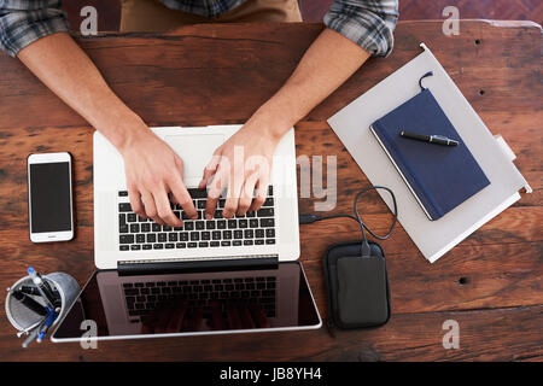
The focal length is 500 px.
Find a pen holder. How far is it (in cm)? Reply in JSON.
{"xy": [31, 316], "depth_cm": 81.2}
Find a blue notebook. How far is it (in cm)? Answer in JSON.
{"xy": [430, 159], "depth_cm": 88.5}
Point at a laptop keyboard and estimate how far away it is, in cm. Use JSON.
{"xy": [197, 228], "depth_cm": 85.7}
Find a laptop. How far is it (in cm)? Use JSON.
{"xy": [192, 256], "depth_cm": 85.3}
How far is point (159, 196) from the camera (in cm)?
82.9
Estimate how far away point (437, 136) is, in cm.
88.3
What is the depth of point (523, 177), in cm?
90.0
